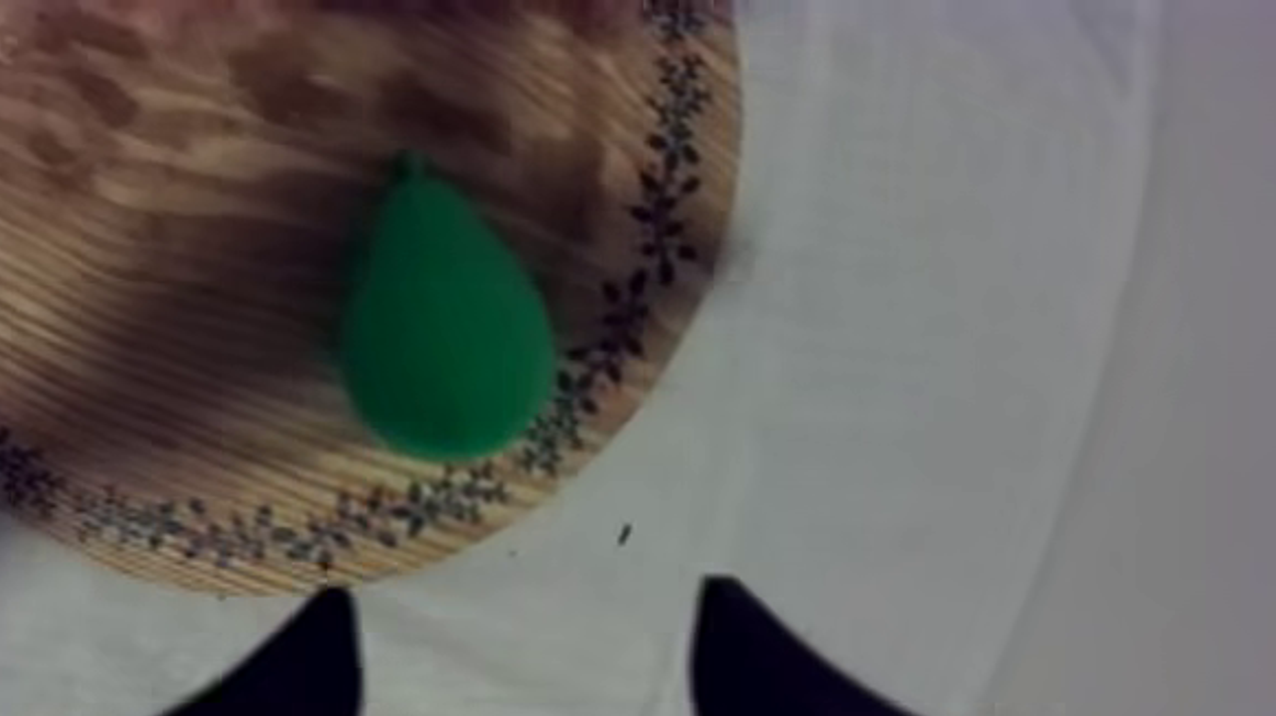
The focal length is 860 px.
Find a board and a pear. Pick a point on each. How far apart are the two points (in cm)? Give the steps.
Board: pixel (108, 240), depth ≈ 23.0 cm
Pear: pixel (444, 330), depth ≈ 21.6 cm
Difference across the image ≈ 11.3 cm
Depth difference = 23.0 − 21.6 = 1.4 cm
Distance = √(difference across the image² + depth difference²) = √(11.3² + 1.4²) = 11.4 cm
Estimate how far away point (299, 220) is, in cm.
24.5
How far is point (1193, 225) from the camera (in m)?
0.325
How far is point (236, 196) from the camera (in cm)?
23.8
